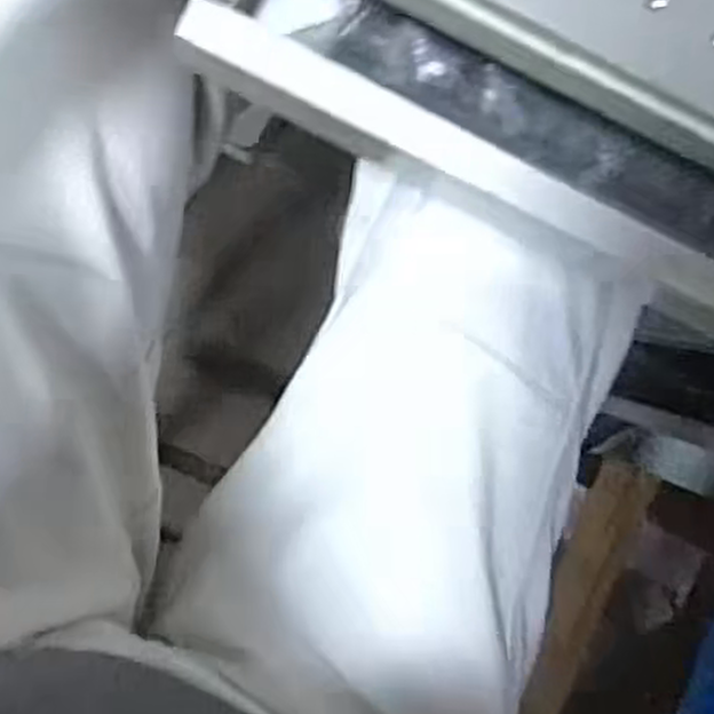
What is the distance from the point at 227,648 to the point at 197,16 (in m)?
0.306

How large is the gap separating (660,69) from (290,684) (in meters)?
0.319

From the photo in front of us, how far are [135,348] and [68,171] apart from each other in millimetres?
95

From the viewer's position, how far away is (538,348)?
0.420 metres

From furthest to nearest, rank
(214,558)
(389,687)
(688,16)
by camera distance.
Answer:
1. (214,558)
2. (389,687)
3. (688,16)

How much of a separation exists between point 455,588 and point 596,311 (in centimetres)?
14.3

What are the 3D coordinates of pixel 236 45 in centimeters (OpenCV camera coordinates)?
(-4.4, -11.3, 31.5)

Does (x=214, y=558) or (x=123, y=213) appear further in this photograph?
(x=214, y=558)

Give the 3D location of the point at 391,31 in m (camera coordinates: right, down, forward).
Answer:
(0.013, -0.125, 0.340)

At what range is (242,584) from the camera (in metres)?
0.470

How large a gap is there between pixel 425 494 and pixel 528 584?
2.73 inches

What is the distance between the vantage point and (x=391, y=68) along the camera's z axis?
0.345 metres

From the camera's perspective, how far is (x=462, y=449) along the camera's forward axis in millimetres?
428

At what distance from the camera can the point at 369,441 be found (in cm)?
45.2

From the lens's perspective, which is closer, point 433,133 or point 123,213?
point 433,133

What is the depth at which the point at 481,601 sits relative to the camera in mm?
426

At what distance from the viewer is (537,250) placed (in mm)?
408

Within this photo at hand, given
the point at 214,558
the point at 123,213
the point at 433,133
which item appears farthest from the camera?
the point at 214,558

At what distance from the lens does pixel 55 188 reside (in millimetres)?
353

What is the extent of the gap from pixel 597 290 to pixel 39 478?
10.69 inches

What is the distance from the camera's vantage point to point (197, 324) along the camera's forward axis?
0.991m

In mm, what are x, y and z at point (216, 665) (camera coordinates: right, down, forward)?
(-69, 147, 454)
